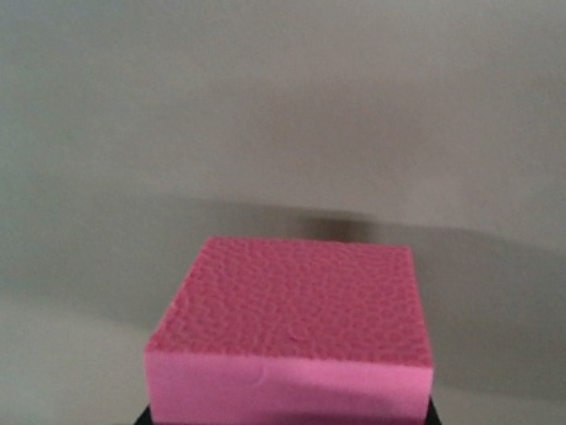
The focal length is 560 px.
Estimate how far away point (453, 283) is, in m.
0.21
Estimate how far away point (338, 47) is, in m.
0.17
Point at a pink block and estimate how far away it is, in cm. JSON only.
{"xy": [288, 356], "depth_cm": 11.4}
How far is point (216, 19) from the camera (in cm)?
17.1
